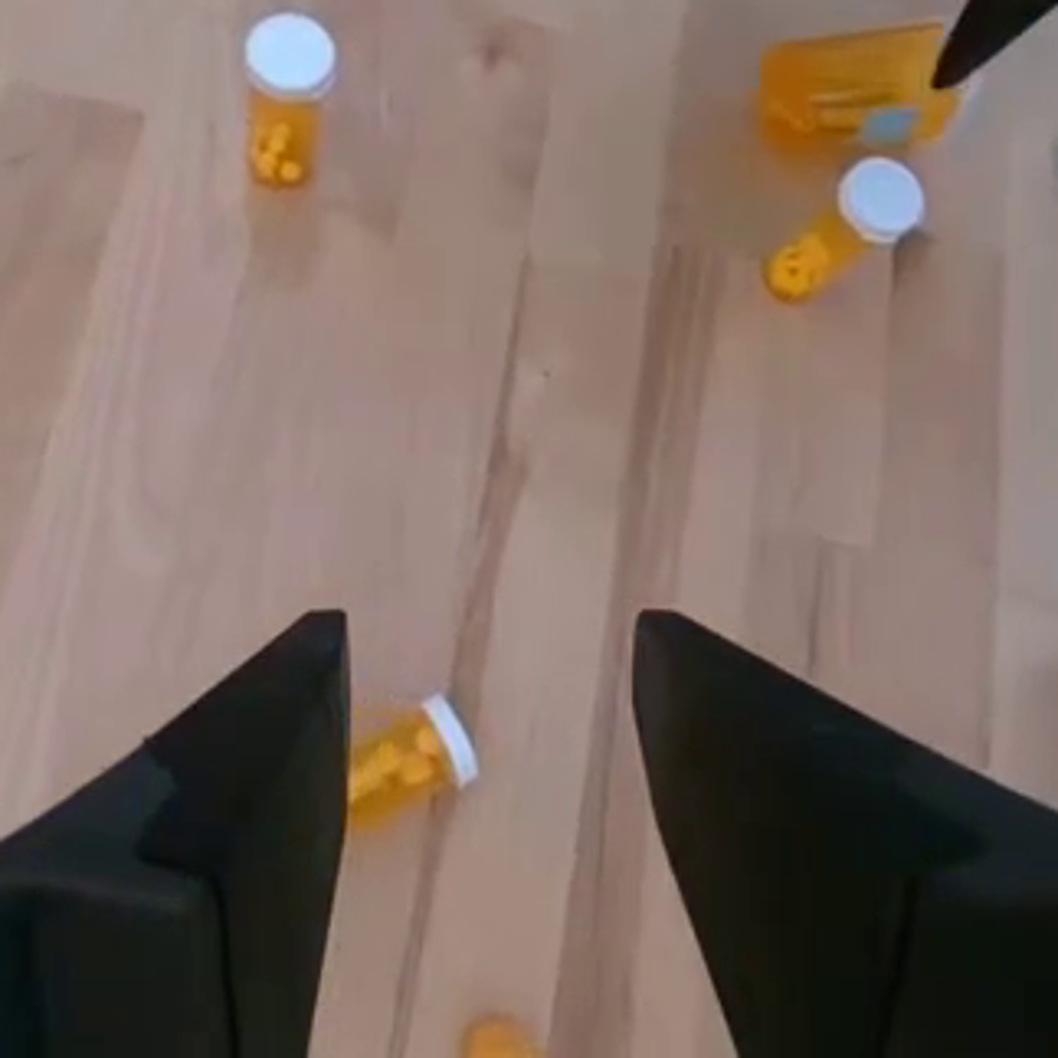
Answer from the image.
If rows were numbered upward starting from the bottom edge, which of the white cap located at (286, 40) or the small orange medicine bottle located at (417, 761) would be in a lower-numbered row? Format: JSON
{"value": "the small orange medicine bottle"}

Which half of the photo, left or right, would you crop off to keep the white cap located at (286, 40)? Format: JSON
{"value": "right"}

